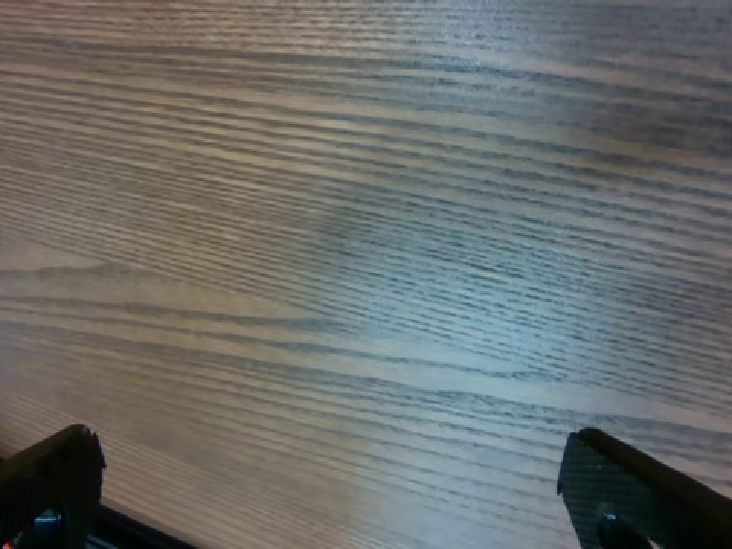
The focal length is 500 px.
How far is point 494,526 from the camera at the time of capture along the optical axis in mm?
205

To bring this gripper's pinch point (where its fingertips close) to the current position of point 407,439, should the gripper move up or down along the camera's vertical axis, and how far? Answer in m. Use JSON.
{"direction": "down", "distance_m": 0.032}

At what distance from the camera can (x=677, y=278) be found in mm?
138

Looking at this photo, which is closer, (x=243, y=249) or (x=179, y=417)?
(x=243, y=249)

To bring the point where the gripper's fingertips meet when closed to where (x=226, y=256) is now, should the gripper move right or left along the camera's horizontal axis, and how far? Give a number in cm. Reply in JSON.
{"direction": "left", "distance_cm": 4.7}

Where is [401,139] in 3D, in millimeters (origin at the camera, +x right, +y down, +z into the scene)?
(10, -39, 144)

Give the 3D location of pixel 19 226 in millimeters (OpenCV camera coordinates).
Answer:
(-163, -23, 220)

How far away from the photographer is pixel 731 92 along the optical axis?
0.379ft

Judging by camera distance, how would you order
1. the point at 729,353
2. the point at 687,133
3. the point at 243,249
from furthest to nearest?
the point at 243,249, the point at 729,353, the point at 687,133

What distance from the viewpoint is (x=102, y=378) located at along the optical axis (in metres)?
0.254

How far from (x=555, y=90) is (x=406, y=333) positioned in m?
0.089

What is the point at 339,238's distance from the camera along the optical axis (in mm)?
167

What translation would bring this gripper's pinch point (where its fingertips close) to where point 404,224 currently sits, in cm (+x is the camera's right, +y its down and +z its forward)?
(1.9, -5.0, 6.2)

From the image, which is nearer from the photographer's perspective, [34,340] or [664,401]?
[664,401]

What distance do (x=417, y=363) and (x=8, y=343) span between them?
244mm

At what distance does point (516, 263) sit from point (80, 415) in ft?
0.869

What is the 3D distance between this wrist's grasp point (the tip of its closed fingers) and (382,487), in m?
0.137

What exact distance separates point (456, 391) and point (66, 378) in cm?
22.0

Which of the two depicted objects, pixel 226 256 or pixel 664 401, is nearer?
pixel 664 401

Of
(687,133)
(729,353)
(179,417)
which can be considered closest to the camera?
(687,133)

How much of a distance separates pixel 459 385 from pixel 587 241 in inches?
2.64

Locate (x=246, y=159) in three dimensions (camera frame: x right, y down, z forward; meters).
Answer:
(-0.040, -0.039, 0.164)

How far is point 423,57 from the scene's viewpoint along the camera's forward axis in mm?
132

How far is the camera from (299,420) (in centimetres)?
21.5

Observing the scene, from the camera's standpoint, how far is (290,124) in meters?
0.153

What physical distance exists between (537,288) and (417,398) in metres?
0.064

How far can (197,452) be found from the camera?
25.5 centimetres
